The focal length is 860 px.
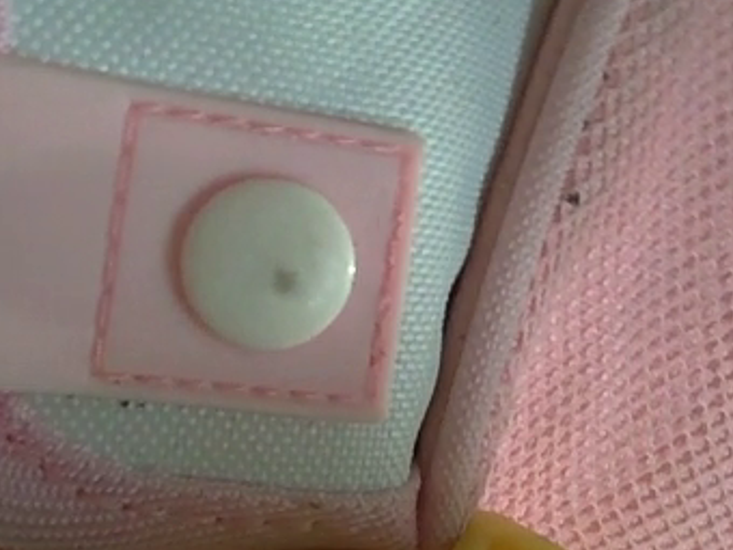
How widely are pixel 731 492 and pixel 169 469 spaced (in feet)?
0.214

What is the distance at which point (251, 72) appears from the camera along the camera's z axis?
0.072m

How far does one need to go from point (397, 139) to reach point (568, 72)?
0.023 meters

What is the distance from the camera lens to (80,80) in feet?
0.218

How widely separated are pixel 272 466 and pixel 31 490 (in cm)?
2.0

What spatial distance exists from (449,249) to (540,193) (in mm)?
11

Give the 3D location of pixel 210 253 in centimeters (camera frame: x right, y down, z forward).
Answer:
(-1.3, -0.2, 6.9)

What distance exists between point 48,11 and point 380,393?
1.65 inches

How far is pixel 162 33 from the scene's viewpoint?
0.069 meters

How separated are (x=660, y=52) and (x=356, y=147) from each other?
1.64 inches

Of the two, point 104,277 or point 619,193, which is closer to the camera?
point 104,277

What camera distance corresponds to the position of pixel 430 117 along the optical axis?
3.07 inches

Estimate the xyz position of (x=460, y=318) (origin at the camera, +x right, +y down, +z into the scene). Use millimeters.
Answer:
(9, 4, 85)

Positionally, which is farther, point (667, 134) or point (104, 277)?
point (667, 134)

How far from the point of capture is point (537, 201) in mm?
84

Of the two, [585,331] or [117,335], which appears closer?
[117,335]

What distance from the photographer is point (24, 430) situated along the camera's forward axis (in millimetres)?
70

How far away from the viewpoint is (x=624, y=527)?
0.097m

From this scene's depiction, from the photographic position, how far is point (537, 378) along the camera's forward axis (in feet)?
0.306

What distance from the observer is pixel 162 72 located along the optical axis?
6.9cm

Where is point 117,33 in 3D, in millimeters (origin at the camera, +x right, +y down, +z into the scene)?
(-20, -19, 68)
